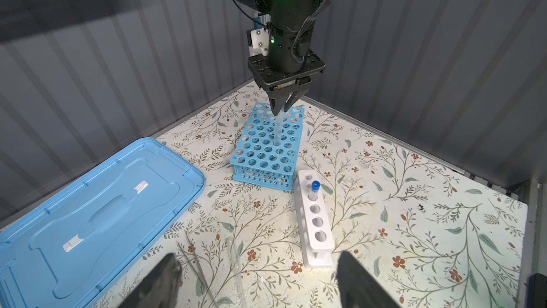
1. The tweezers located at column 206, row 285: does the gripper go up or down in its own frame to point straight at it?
down
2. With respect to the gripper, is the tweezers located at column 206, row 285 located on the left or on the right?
left
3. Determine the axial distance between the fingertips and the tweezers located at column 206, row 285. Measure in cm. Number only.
14.9
